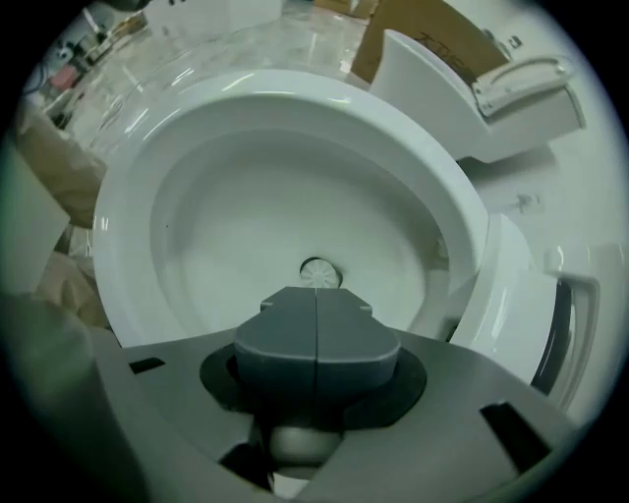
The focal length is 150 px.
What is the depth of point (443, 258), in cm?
18.1
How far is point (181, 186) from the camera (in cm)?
11.3
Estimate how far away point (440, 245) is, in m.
0.17
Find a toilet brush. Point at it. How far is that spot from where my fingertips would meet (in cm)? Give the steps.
Where the fingertips would meet: at (304, 319), depth ≈ 10.7 cm
Toilet brush: at (316, 273), depth ≈ 32.1 cm
Ahead = object depth - fingertip depth = 32.1 - 10.7 = 21.4 cm
Right of the fingertips ≈ 1.4 cm
Down from the fingertips ≈ 0.0 cm
Straight-line distance = sqrt(ahead^2 + right^2 + down^2) = sqrt(21.4^2 + 1.4^2 + 0.0^2) = 21.4 cm
